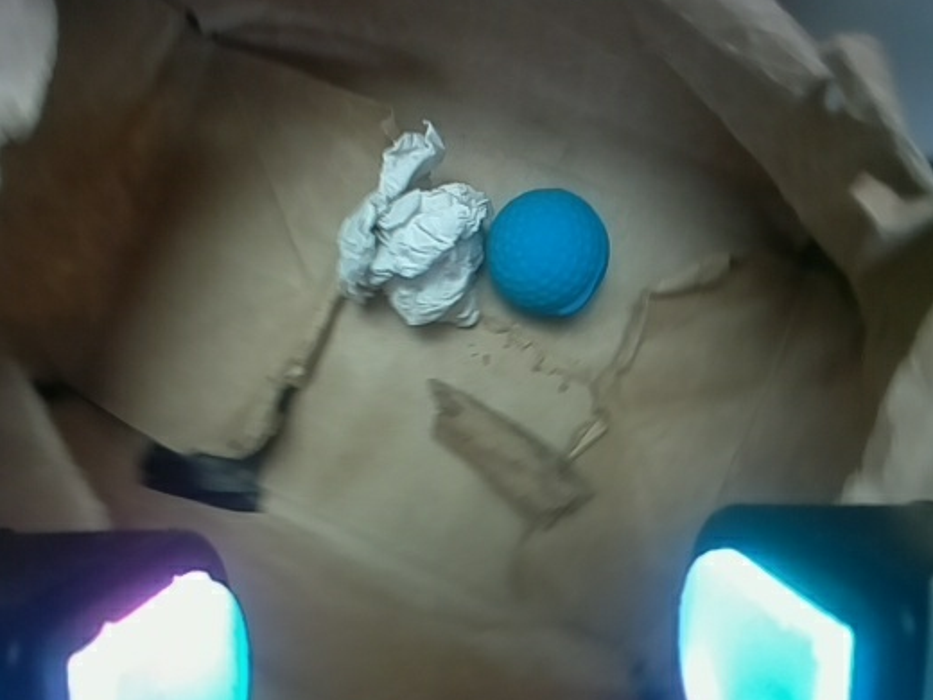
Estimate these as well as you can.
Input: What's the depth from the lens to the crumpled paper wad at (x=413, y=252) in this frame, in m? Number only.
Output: 0.176
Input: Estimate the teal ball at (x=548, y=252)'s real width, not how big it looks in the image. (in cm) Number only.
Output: 3.8
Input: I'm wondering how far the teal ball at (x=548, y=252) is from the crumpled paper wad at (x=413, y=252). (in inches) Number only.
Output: 1.6
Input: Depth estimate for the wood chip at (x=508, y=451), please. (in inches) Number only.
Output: 7.9
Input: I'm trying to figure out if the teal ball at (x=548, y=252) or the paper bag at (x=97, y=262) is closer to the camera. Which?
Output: teal ball
